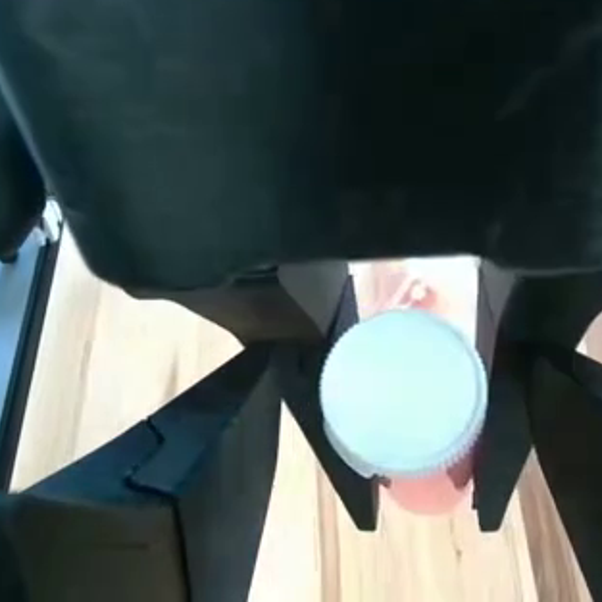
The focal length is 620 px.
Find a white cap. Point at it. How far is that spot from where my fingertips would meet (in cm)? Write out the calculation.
Where the fingertips would meet: pixel (413, 363), depth: about 10.9 cm
White cap: pixel (402, 387), depth: about 9.2 cm
Ahead = object depth - fingertip depth = 9.2 - 10.9 = -1.7 cm
Right of the fingertips: about -0.3 cm
Down from the fingertips: about 0.1 cm
Straight-line distance = sqrt(ahead^2 + right^2 + down^2) = sqrt((-1.7)^2 + (-0.3)^2 + 0.1^2) = 1.7 cm
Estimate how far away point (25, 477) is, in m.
0.39
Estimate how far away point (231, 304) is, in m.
0.10
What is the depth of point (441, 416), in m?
0.09
